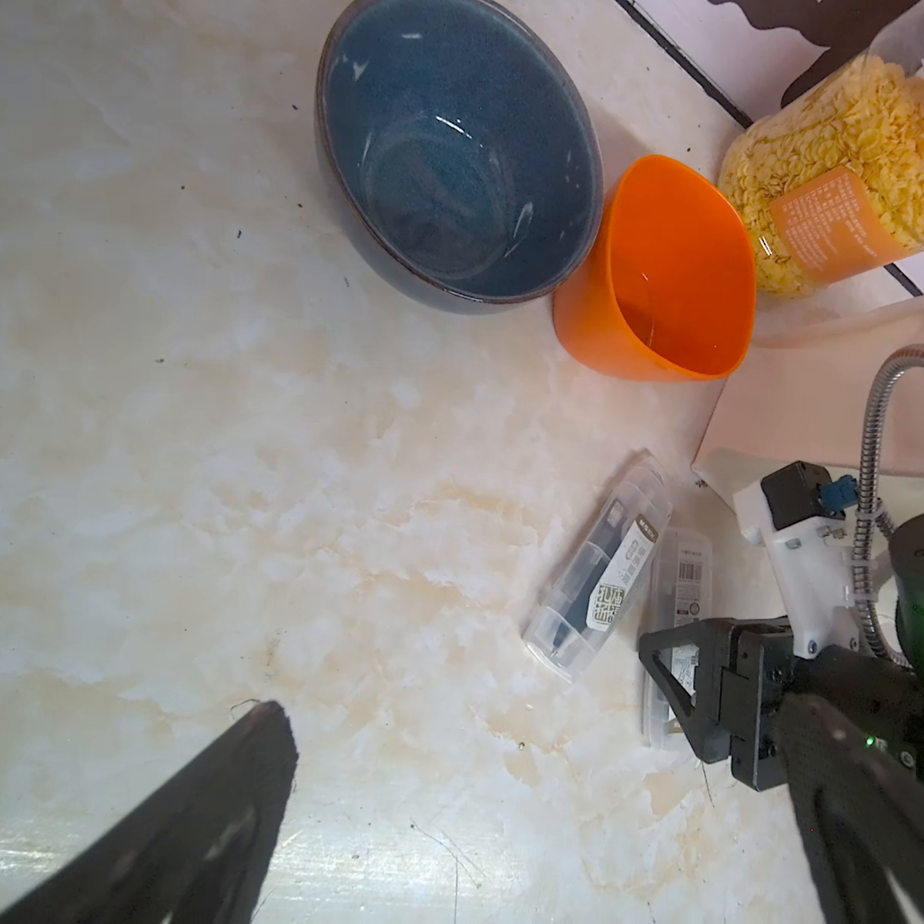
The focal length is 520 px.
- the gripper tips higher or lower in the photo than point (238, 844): Higher.
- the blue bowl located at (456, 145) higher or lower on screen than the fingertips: Higher.
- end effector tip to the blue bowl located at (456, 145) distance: 28.5 cm.
